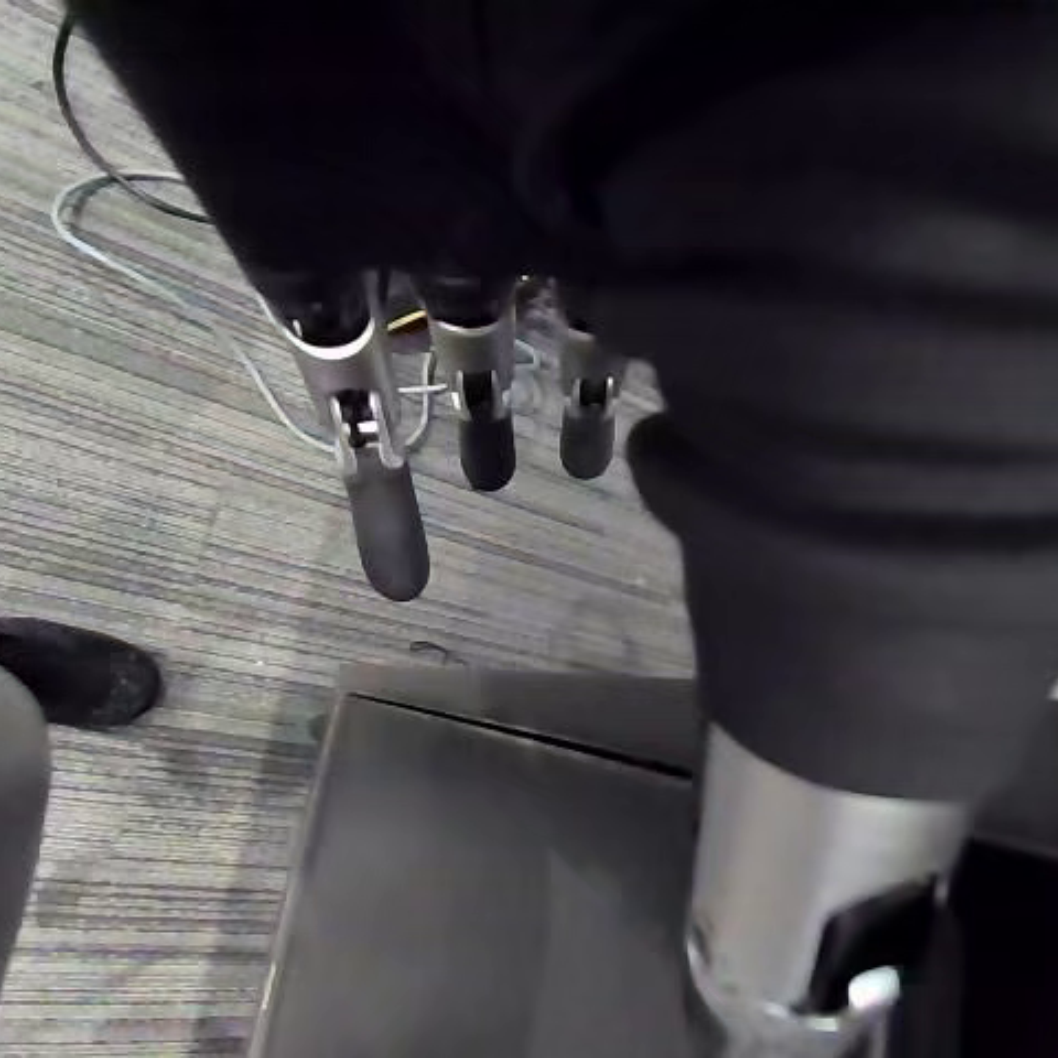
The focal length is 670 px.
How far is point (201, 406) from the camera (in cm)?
54.7
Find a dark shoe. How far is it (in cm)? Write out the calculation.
Position in the image: (89, 682)
Opposite edges: (58, 721), (76, 628)
Size in pixels = sqrt((76 - 58)^2 + (721 - 628)^2) = 95 px
Actual size ≈ 6.6 cm
Distance from the camera = focal length * actual size / size in pixels = 670 * 6.6 / 95 = 46.5 cm
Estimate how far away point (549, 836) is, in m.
0.17
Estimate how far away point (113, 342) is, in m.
0.52
